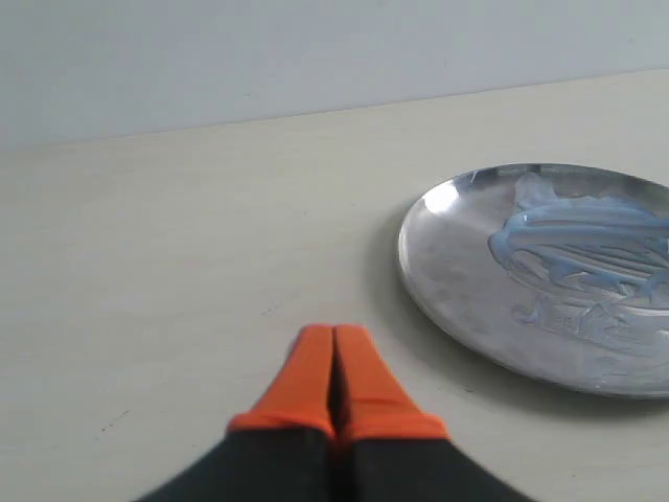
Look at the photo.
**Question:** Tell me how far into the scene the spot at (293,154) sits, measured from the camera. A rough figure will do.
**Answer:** 57 cm

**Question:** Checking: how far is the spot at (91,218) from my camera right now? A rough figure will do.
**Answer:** 49 cm

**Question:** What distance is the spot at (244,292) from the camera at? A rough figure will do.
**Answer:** 39 cm

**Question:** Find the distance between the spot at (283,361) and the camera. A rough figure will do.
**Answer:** 33 cm

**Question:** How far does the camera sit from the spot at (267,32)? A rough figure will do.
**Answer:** 59 cm

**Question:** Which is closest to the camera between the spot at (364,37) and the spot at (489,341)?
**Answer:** the spot at (489,341)

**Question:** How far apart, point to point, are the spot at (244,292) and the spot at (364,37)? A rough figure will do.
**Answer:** 37 cm

